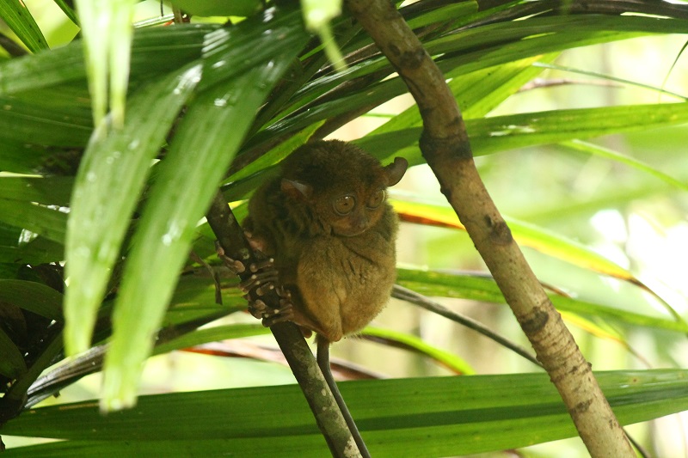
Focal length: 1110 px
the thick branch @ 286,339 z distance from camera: 60 centimeters.
